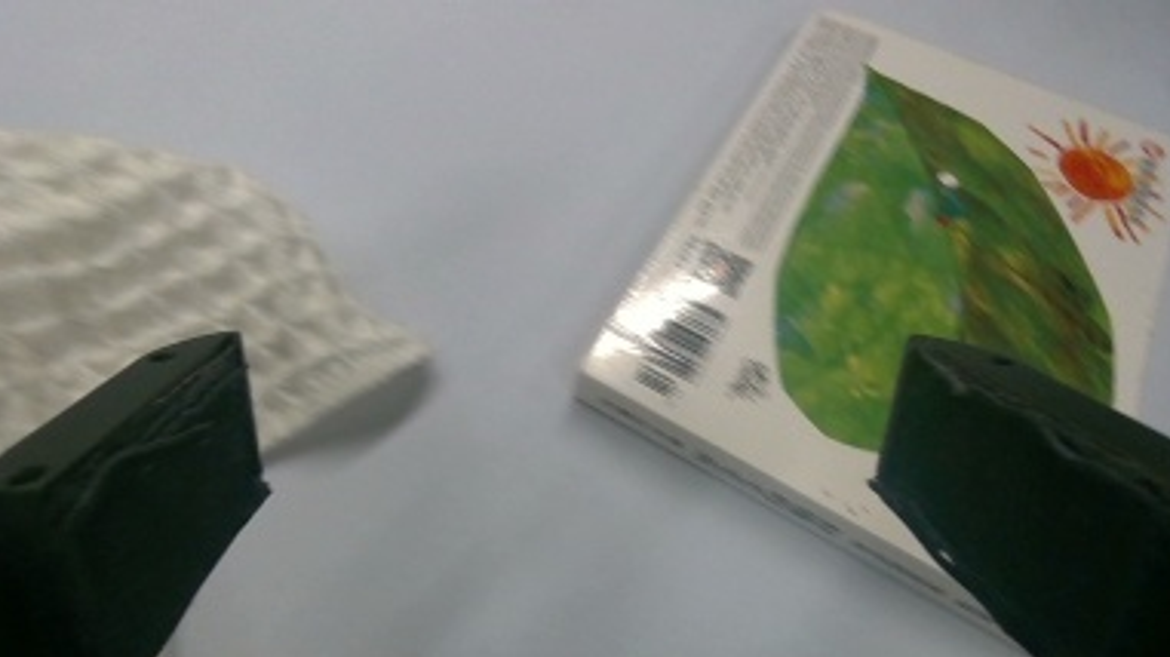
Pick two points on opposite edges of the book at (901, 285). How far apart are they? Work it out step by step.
Physical size ≈ 12.8 cm
Endpoints: (705, 176), (1131, 413)
Apparent size = √((1131 − 705)² + (413 − 176)²) = 487 px
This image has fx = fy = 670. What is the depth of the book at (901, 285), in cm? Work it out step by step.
Distance = focal length × physical size ÷ apparent size = 670 × 12.8 ÷ 487 = 17.6 cm
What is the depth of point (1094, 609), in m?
0.06
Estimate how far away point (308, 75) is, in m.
0.23
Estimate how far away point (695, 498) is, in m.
0.17
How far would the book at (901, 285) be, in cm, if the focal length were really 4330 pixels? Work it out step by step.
Distance = focal length × physical size ÷ apparent size = 4330 × 12.8 ÷ 487 = 113.8 cm
